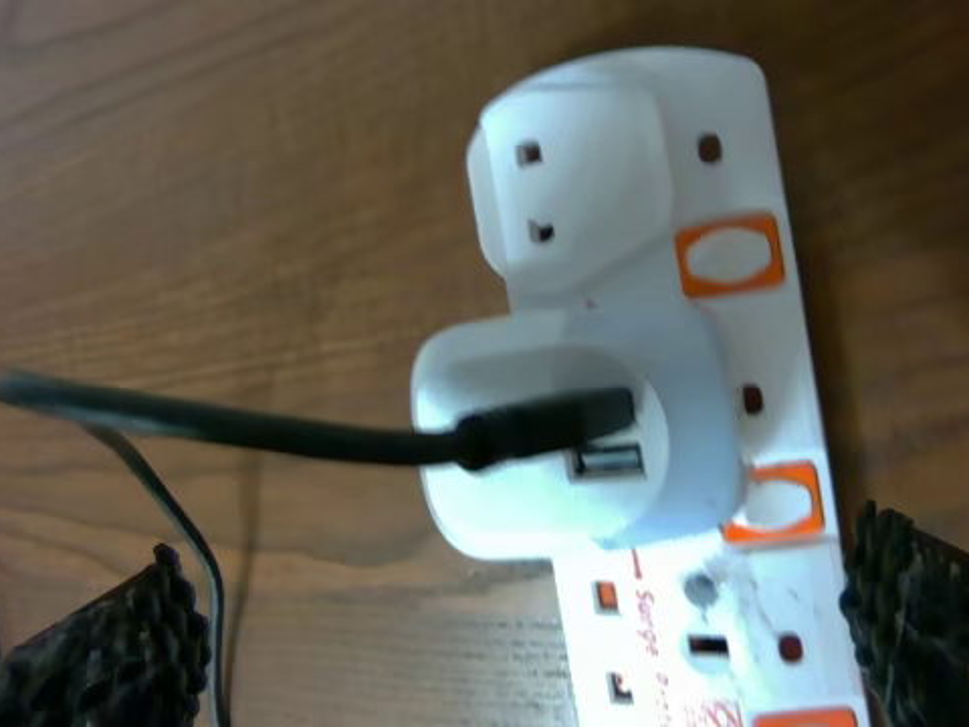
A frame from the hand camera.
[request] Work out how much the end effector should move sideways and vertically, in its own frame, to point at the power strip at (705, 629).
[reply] right: 4.7 centimetres / down: 4.7 centimetres
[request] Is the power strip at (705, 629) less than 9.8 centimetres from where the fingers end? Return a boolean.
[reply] true
